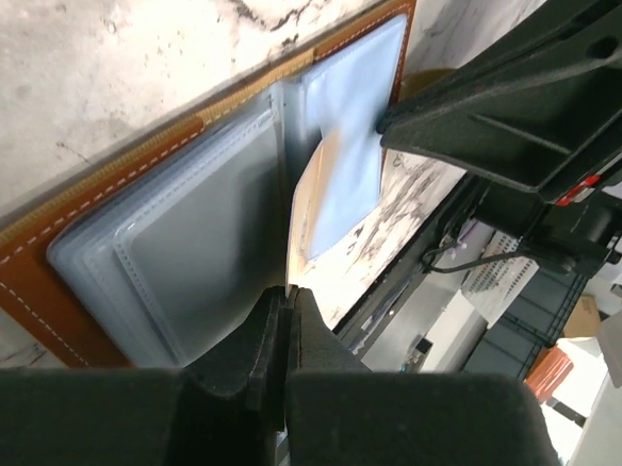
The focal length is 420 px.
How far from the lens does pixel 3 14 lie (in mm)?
65

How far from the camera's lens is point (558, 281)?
2654 millimetres

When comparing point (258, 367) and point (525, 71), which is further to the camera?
point (525, 71)

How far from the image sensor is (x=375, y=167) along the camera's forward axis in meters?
0.189

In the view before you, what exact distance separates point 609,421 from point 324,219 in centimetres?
290.2

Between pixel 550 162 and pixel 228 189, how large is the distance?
0.147 meters

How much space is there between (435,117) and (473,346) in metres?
2.619

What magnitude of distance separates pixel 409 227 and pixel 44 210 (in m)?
0.289

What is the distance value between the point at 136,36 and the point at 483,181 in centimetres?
42.9

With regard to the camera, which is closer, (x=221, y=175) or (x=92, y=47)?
(x=92, y=47)

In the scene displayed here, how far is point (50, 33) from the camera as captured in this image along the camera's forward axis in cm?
7.1

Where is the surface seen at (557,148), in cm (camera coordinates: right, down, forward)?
(10.4, -3.6, 17.6)

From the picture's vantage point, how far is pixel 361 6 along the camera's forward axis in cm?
13.9

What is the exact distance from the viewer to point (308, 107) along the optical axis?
125 millimetres

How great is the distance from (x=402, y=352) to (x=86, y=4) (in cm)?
73.9

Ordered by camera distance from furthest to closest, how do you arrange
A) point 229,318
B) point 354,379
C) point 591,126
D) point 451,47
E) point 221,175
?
point 451,47 > point 591,126 > point 229,318 > point 221,175 > point 354,379

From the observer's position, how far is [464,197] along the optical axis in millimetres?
437

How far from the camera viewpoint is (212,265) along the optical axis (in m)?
0.120

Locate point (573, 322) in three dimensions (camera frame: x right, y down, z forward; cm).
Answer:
(165.8, 56.8, 260.7)

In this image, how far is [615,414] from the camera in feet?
7.579

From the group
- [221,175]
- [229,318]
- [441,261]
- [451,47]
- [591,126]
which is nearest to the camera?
[221,175]

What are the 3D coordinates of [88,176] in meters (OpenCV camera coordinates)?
(-0.048, -0.012, 0.090)
